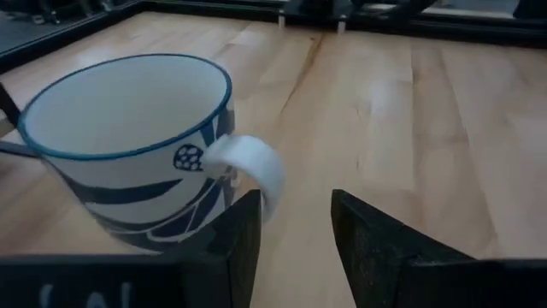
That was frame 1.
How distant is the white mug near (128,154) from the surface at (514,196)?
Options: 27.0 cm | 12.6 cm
27.0 cm
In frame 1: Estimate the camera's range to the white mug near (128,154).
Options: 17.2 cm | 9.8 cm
9.8 cm
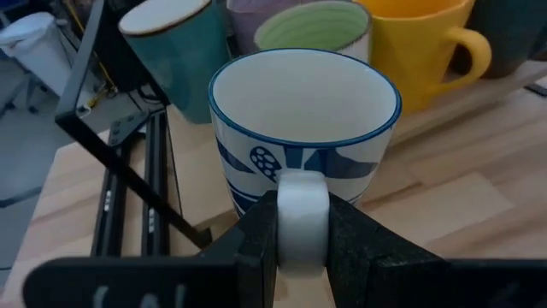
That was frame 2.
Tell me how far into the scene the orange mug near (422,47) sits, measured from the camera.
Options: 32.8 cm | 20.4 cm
20.4 cm
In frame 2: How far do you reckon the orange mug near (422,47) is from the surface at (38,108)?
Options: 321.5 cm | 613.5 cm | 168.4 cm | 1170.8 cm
321.5 cm
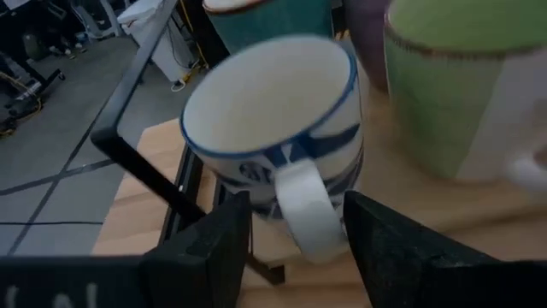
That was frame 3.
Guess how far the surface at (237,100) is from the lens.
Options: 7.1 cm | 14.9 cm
14.9 cm
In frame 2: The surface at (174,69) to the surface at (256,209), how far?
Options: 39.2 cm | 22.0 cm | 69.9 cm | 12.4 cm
22.0 cm
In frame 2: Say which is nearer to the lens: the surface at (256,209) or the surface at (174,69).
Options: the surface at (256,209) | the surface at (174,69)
the surface at (256,209)
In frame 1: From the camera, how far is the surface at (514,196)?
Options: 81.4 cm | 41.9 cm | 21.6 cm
21.6 cm
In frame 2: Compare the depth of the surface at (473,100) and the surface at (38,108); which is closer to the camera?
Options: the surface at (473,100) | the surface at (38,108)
the surface at (473,100)
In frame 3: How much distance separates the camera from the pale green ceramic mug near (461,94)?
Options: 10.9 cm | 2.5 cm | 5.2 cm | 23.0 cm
10.9 cm
